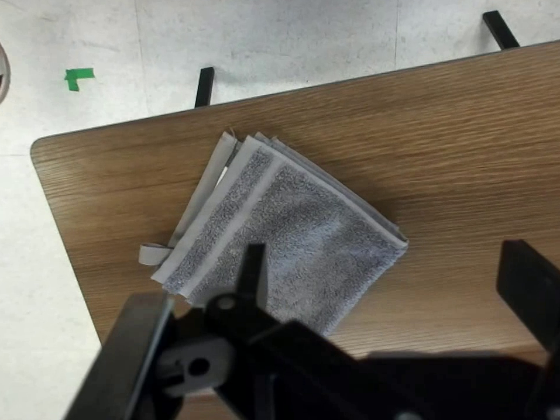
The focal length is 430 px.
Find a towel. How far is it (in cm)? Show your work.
Pixel: (268, 200)
Edge pixels: (194, 193), (352, 307)
Size in the image = sqrt((352 - 194)**2 + (307 - 193)**2) = 195 px
Actual size ~ 17.6 cm
Distance from the camera = focal length * actual size / size in the image = 430 * 17.6 / 195 = 38.8 cm
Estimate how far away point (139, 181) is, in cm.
39.3
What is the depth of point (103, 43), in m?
1.021
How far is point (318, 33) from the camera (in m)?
0.978
